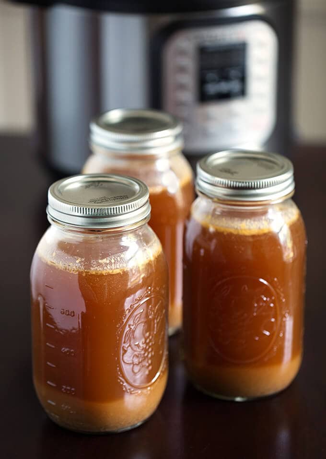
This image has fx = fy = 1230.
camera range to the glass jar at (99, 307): 931 mm.
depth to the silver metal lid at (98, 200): 935 mm.
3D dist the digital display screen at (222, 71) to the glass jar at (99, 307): 449 mm.
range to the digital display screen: 1302 mm.
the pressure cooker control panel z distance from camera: 1307 mm.
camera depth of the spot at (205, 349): 1017 mm.
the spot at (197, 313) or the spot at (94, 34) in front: The spot at (197, 313).
